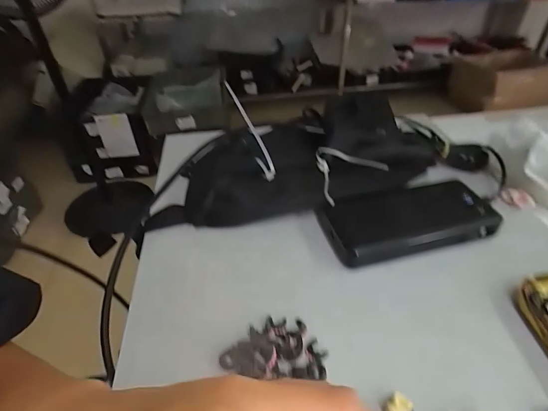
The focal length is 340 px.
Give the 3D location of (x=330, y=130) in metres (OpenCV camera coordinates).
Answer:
(0.060, -0.080, 0.359)

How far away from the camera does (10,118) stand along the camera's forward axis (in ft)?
5.304

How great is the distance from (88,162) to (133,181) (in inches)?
8.89

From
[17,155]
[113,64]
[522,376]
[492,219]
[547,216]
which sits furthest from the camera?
[113,64]

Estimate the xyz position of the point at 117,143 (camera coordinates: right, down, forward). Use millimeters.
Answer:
(-751, -298, 1613)

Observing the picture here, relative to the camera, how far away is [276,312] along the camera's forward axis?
268 mm

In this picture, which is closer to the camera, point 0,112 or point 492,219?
point 492,219

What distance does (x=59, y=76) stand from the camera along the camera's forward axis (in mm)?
1134

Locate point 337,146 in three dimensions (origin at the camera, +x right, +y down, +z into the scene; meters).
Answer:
(0.069, -0.064, 0.363)

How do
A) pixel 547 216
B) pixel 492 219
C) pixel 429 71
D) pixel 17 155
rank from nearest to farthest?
pixel 492 219 < pixel 547 216 < pixel 17 155 < pixel 429 71

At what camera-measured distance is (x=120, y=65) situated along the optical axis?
206.2cm

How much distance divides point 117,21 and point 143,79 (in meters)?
0.355

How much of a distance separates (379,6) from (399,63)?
492 millimetres

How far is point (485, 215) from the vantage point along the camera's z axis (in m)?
0.313

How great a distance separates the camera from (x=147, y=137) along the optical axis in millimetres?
1655

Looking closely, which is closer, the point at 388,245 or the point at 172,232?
the point at 388,245

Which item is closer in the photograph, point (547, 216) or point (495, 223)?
point (495, 223)

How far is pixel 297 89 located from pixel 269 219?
2.126 m

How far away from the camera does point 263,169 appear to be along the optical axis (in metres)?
0.340

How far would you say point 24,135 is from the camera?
5.287 feet

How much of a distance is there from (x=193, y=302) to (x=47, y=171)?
170.8 cm

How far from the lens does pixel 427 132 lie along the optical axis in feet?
1.341

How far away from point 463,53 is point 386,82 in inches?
21.43
